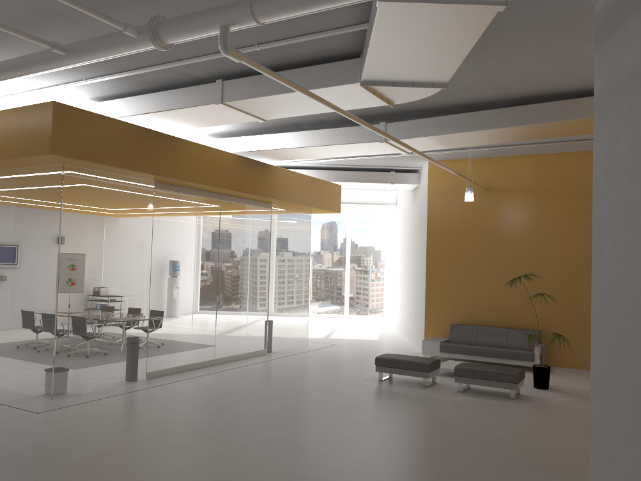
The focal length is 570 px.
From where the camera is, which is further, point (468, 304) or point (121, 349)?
point (468, 304)

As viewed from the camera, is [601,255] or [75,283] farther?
[75,283]

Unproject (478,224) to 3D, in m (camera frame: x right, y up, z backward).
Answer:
(3.57, 0.37, -12.74)

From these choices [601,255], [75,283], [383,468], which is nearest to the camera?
[601,255]

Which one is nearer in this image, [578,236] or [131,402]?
[131,402]

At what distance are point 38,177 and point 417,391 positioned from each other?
660 centimetres

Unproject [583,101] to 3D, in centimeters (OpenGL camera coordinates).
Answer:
(360, 191, -776)

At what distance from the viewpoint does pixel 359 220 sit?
21.4m

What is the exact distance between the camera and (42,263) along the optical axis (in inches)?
319

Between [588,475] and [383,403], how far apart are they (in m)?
3.15

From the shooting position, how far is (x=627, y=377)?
458 centimetres

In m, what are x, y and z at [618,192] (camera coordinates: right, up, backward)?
(2.53, 0.40, -4.80)

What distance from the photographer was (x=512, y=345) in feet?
38.6

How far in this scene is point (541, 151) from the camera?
39.2 ft

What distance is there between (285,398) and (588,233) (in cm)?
728

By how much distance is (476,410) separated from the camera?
7.93 m

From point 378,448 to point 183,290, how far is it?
5175mm

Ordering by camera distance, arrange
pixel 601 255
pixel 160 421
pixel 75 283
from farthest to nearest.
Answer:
pixel 75 283, pixel 160 421, pixel 601 255

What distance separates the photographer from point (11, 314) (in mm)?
8405

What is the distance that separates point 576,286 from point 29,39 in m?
10.6

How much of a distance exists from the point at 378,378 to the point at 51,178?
6112 millimetres

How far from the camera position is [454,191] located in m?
13.1

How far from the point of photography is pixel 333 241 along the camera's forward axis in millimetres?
21400
